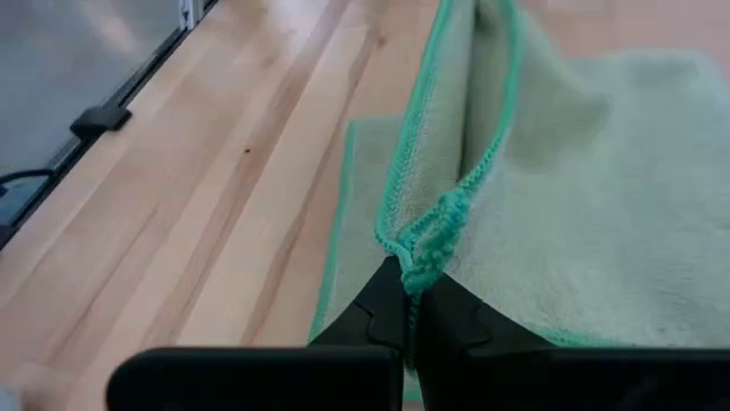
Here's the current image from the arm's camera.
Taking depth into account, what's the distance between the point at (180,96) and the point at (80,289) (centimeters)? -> 19.2 centimetres
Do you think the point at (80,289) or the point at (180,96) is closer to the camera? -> the point at (80,289)
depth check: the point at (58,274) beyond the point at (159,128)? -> nope
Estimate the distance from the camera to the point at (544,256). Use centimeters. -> 18.2 centimetres
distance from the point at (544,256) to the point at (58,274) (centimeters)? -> 30.2 centimetres
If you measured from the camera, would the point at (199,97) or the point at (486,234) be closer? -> the point at (486,234)
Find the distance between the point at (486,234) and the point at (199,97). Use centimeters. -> 28.4 centimetres
